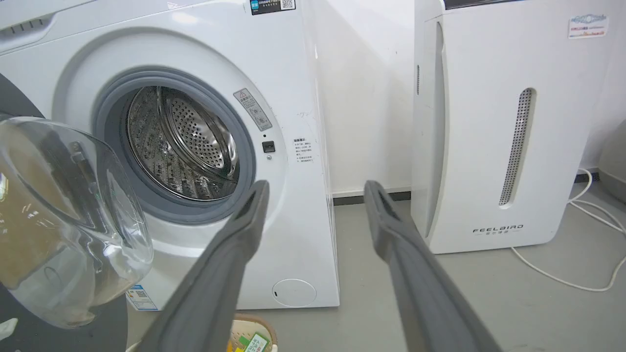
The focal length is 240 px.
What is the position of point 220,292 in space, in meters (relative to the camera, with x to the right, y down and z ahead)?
(-0.024, 0.032, 0.064)

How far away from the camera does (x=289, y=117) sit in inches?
16.39

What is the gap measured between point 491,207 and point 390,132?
0.419m

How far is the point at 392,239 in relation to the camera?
0.085m

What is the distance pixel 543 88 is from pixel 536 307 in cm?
52.5

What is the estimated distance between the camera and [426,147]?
671 millimetres

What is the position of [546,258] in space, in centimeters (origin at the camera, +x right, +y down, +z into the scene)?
(69.6, 25.6, 68.0)

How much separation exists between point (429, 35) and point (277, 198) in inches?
19.93

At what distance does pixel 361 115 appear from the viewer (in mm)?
907

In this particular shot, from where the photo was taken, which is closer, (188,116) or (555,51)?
(555,51)

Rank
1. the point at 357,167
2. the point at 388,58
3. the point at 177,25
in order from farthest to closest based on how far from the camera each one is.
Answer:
the point at 357,167
the point at 388,58
the point at 177,25

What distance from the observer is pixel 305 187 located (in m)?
0.474

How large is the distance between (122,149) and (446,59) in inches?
28.93

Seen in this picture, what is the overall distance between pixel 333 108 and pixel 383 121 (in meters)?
0.197

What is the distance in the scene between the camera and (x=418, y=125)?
2.345 ft

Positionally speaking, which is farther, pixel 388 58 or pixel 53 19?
pixel 388 58

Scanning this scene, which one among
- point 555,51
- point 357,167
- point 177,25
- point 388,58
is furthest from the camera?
point 357,167

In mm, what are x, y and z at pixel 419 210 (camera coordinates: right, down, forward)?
(364, 129, 809)

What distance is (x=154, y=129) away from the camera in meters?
0.775

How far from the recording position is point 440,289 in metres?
0.067

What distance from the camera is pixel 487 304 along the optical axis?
0.599 meters

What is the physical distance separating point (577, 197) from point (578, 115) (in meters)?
0.570

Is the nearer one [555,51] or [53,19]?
[53,19]
